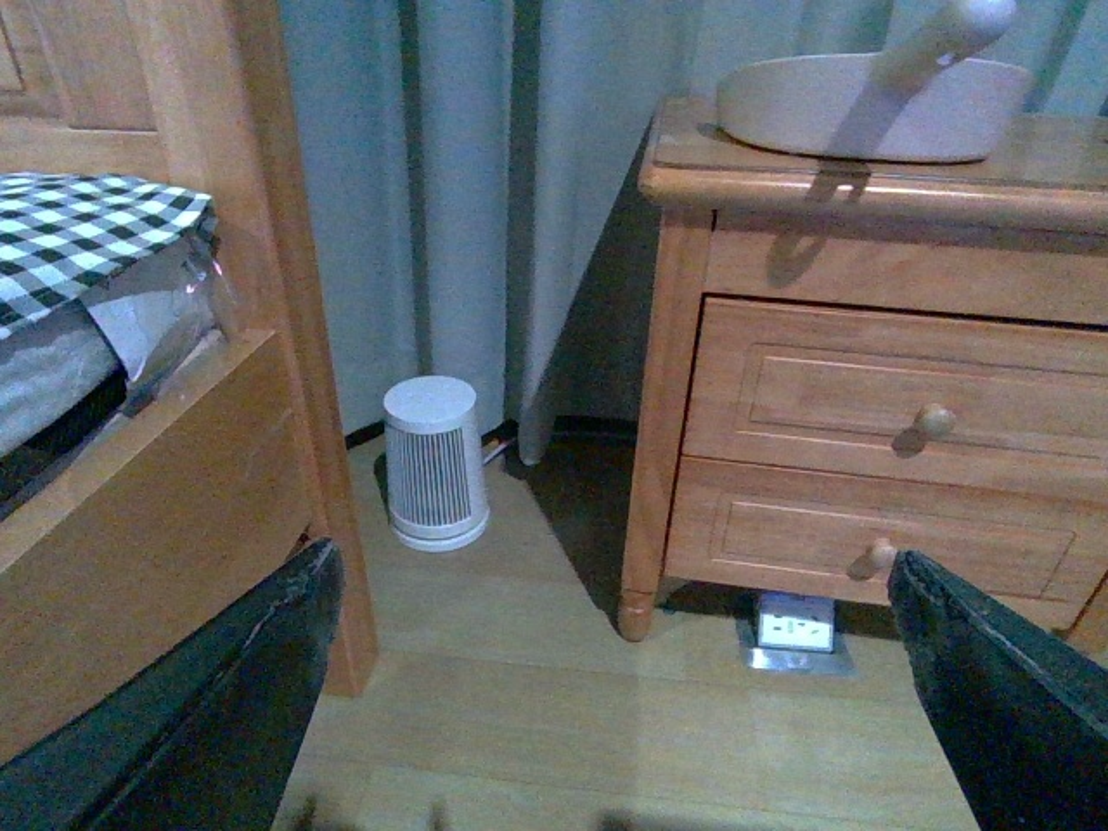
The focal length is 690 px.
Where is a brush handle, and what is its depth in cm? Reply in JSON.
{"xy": [902, 70], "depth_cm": 45.0}
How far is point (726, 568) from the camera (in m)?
0.670
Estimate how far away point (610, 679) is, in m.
0.727
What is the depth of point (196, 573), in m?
0.391
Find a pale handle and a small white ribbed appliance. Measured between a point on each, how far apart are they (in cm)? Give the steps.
Pale handle: at (878, 558), depth ≈ 62.0 cm
Small white ribbed appliance: at (433, 440), depth ≈ 81.7 cm
Offset in the image plane ≈ 44.7 cm
Depth offset = 81.7 - 62.0 = 19.7 cm
Total distance = sqrt(offset in the image plane^2 + depth offset^2) = sqrt(44.7^2 + 19.7^2) = 48.8 cm
